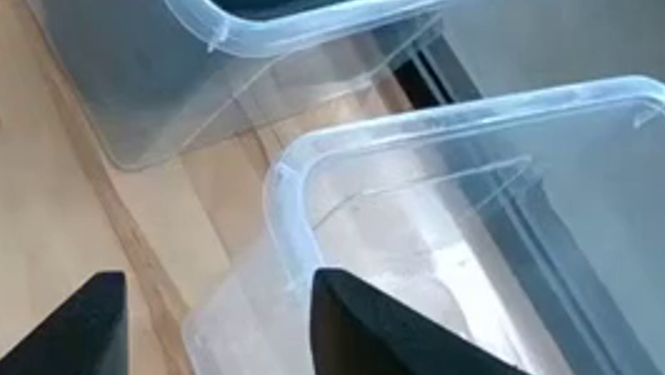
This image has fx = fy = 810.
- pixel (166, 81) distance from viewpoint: 14.4 in.
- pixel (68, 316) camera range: 3.4 in.
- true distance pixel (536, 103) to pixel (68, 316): 12.3 in.
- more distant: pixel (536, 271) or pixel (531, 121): Pixel (536, 271).
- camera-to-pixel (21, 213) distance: 15.1 in.
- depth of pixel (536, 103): 14.6 in.
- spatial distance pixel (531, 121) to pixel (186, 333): 7.4 in.
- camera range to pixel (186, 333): 15.7 in.
